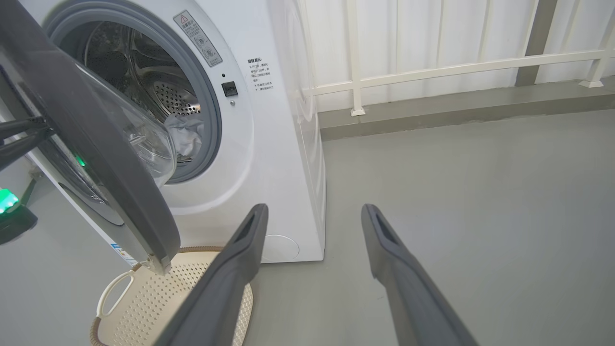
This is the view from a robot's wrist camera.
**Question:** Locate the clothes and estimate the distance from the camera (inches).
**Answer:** 185,134, 21 in

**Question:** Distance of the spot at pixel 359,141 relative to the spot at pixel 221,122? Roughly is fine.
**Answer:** 31 in

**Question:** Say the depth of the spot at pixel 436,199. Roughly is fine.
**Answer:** 27 in

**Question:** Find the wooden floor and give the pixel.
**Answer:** I can't answer that: there isn't a wooden floor in the photo.

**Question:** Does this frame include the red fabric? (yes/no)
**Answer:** No

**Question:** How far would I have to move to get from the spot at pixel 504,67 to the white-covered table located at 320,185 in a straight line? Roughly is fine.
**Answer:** I don't see a white-covered table.

